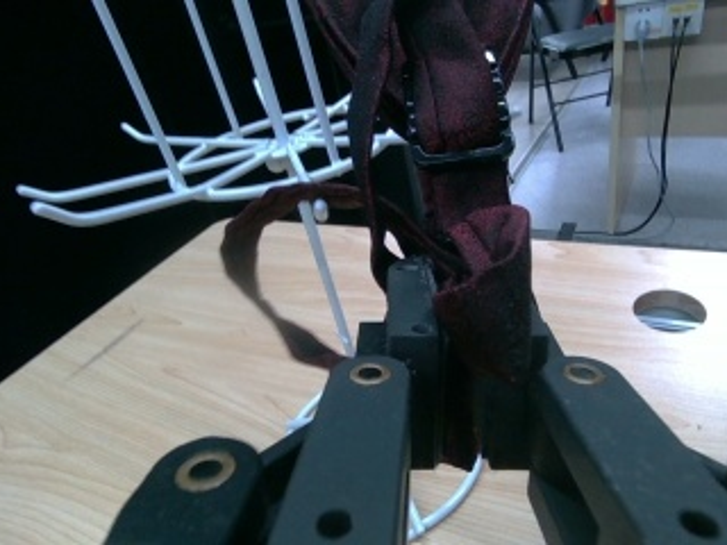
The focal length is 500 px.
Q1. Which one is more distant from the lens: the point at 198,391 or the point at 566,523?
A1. the point at 198,391

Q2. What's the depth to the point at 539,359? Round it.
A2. 8 centimeters

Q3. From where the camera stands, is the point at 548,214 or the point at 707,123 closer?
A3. the point at 707,123

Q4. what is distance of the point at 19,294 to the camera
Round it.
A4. 83 centimeters

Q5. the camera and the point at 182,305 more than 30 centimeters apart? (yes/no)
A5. yes

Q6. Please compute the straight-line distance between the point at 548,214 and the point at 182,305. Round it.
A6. 150 centimeters

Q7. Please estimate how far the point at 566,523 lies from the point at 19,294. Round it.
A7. 96 centimeters

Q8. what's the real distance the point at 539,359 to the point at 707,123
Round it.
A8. 148 centimeters

